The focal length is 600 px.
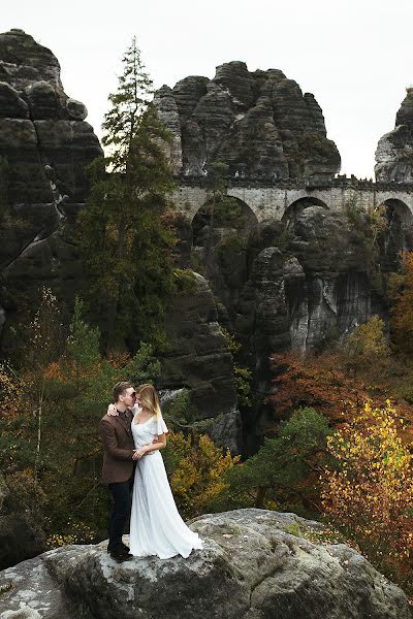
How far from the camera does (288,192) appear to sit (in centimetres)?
4762

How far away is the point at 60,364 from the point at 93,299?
29.1 feet

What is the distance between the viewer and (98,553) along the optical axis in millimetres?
7566

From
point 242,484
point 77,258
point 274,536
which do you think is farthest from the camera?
point 77,258

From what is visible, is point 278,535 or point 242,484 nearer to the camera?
point 278,535

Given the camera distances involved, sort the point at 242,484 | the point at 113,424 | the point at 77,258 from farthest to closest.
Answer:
the point at 77,258
the point at 242,484
the point at 113,424

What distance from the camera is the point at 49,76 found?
29.5 meters

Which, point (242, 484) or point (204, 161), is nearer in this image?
point (242, 484)

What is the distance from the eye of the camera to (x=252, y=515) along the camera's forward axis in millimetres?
12633

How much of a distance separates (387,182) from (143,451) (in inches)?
2001

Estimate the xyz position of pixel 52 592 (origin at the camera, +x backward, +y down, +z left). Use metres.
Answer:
(-7.97, 3.78, 2.06)

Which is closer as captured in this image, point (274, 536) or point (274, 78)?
point (274, 536)

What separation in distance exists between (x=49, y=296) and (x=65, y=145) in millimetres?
7045

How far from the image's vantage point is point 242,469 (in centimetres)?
1661

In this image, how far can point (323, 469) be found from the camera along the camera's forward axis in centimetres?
1559

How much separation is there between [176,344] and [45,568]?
19.5 meters

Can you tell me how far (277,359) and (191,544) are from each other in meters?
27.0

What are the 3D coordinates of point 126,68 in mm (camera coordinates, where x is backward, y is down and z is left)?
(-25141, -10152, 3370)

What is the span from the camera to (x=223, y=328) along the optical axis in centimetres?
3559

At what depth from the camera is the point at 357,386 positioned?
1038 inches

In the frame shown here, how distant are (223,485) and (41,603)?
37.3 ft

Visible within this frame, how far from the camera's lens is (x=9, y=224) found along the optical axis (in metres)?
25.3

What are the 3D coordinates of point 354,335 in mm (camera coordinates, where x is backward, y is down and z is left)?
(-40250, 1775, -9989)
